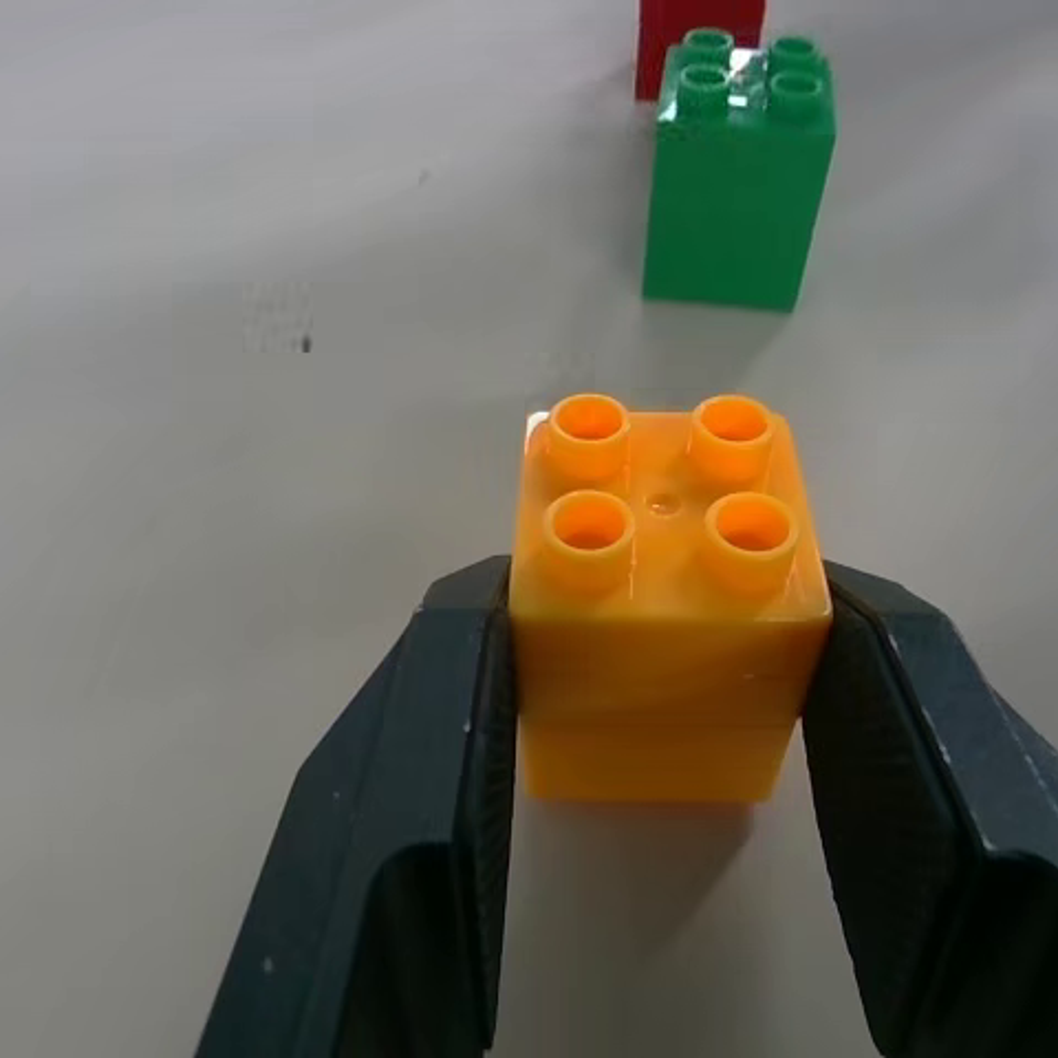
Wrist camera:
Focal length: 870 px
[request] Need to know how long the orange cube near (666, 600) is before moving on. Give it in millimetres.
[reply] 46 mm
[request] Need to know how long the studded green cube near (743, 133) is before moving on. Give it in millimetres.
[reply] 52 mm
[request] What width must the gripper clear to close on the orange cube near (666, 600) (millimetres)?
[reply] 31 mm
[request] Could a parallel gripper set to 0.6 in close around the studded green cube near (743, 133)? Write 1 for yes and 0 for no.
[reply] 0
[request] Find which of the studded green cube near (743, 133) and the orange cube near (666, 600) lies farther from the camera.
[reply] the studded green cube
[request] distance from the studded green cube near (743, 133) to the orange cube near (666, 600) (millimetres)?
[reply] 112 mm
